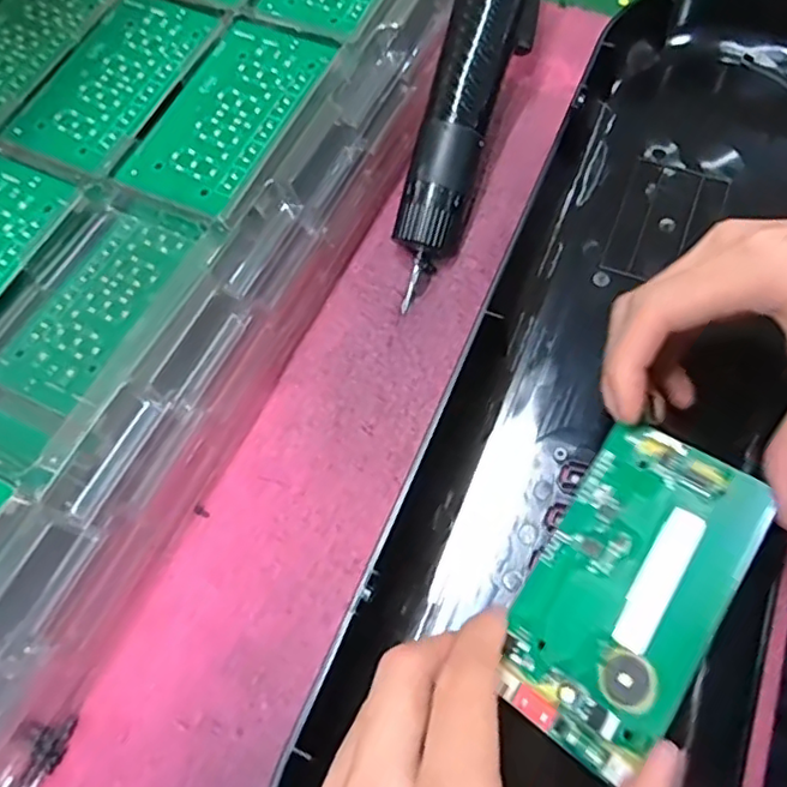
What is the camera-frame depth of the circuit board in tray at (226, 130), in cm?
32.0
